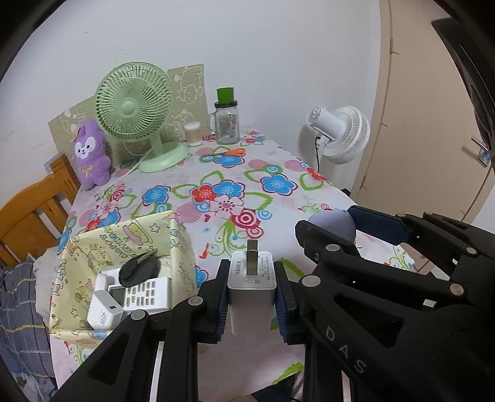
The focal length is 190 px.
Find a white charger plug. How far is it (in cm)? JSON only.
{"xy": [252, 290], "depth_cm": 8.6}
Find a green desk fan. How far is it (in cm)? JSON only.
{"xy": [136, 111], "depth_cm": 33.2}
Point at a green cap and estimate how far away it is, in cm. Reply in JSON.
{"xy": [225, 95], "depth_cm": 48.0}
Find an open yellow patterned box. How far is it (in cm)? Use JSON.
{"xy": [123, 247], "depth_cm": 23.5}
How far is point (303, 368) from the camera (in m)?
0.170
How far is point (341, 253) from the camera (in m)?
0.078
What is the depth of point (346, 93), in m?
0.783
